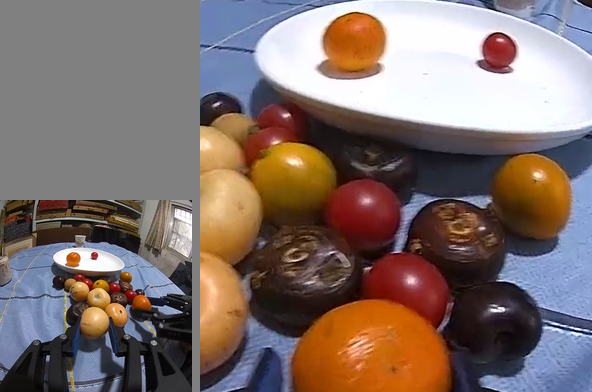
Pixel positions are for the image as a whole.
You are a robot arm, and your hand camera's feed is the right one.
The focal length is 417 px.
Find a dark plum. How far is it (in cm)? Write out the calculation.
Pixel: (492, 320)
Edges: (488, 282), (497, 359)
Apparent span = √((497 - 488)² + (359 - 282)²) = 78 px
Actual span ≈ 2.6 cm
Depth = focal length × actual span / apparent span = 417 × 2.6 / 78 = 13.9 cm
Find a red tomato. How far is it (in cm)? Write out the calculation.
Pixel: (408, 285)
Edges: (368, 268), (451, 302)
Apparent span = √((451 - 368)² + (302 - 268)²) = 90 px
Actual span ≈ 3.1 cm
Depth = focal length × actual span / apparent span = 417 × 3.1 / 90 = 14.4 cm
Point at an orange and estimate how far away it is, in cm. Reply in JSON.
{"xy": [370, 376], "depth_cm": 10.2}
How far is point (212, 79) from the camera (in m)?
0.309
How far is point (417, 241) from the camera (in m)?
0.160
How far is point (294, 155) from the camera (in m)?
0.171
